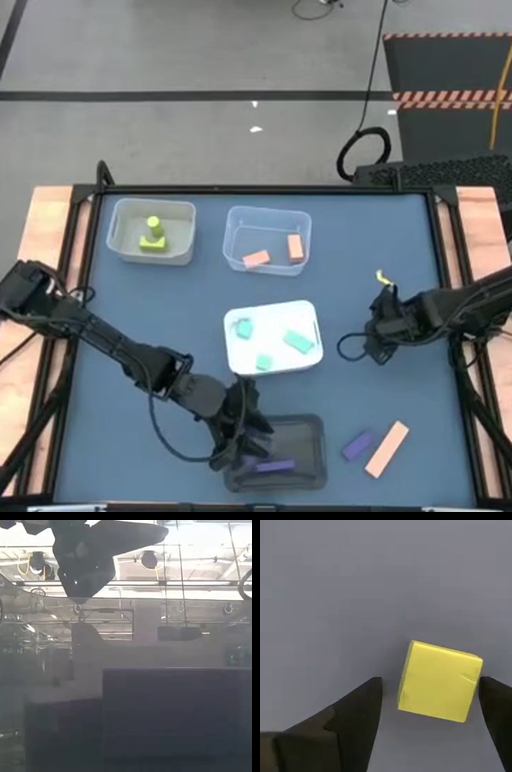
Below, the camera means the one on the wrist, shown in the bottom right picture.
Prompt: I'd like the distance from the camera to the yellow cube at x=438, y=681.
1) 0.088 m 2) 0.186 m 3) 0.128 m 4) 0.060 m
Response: 1)

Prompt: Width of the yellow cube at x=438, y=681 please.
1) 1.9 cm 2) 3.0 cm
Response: 2)

